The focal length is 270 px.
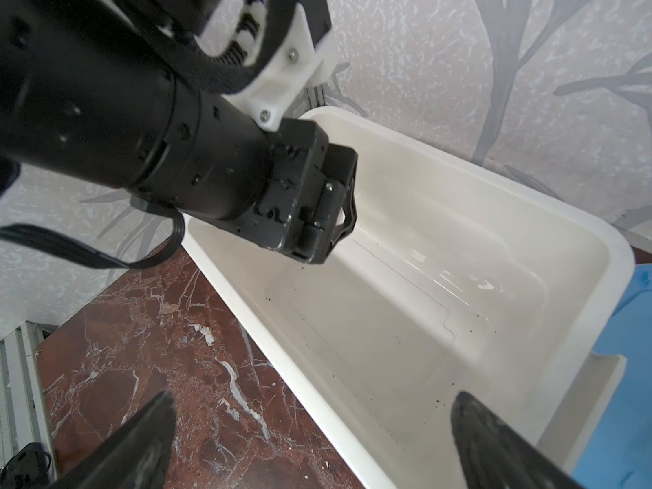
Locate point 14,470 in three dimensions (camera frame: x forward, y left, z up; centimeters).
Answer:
(33.1, 40.7, -27.7)

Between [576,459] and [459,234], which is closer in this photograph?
[576,459]

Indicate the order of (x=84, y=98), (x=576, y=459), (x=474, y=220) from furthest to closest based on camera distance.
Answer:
(x=474, y=220) → (x=576, y=459) → (x=84, y=98)

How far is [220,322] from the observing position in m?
0.41

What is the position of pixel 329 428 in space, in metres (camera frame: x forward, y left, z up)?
(0.174, -0.002, -0.109)

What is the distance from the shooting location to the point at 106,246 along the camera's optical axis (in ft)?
1.66

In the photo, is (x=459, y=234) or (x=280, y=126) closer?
(x=280, y=126)

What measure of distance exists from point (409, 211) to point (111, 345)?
48.9 cm

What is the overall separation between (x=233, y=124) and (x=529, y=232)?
258 mm

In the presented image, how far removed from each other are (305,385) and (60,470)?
1.345 ft

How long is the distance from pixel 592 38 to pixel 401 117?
27.8cm

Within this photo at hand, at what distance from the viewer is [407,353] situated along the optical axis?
13.63 inches

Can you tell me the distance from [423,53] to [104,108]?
1.617ft

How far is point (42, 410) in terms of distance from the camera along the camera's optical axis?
1.241 feet

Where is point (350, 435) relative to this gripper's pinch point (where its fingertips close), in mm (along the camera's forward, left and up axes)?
(76, -22, -59)

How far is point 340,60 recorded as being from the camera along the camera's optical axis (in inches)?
22.36

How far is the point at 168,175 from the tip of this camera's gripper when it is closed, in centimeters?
9.3

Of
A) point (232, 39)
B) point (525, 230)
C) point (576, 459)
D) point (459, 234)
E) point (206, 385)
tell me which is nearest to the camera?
point (232, 39)

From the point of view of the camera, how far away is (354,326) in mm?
372

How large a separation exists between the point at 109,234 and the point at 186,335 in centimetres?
26.6

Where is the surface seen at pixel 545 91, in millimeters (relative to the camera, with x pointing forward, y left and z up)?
(374, -280, 184)

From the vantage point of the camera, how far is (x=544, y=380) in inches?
6.64

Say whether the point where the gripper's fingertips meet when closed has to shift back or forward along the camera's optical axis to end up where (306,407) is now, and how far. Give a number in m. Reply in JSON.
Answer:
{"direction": "forward", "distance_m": 0.088}

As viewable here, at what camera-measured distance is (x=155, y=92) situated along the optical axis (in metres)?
0.09

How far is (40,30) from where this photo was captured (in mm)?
65

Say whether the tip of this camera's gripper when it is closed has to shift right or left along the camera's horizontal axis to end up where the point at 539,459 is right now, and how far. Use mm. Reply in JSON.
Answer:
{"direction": "right", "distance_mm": 56}

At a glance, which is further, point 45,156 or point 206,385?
point 206,385
